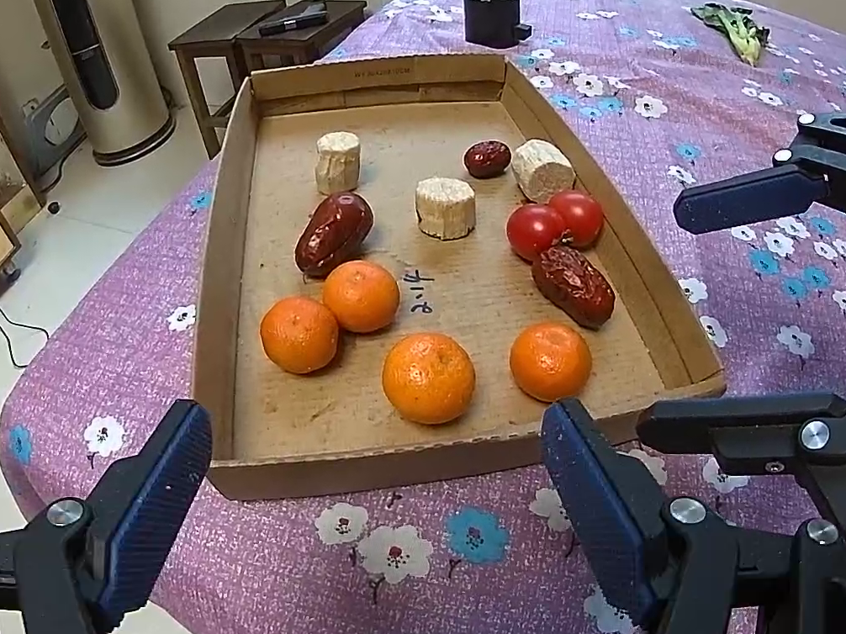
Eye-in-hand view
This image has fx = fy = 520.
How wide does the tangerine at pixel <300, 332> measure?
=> 3.2 centimeters
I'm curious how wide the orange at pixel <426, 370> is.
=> 3.5 centimeters
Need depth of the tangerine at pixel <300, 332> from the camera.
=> 20.6 centimeters
